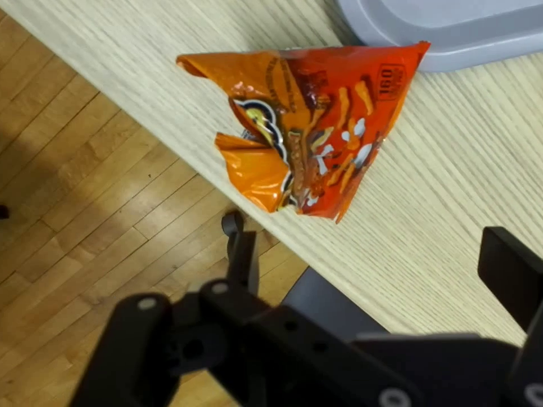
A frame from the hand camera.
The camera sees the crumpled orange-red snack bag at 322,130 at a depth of 18.3cm.
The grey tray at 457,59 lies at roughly 21.0cm from the camera.
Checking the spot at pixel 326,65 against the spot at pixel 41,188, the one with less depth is the spot at pixel 326,65.
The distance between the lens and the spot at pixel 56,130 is 103.3cm.
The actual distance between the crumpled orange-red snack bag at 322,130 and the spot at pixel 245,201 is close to 10.6cm.
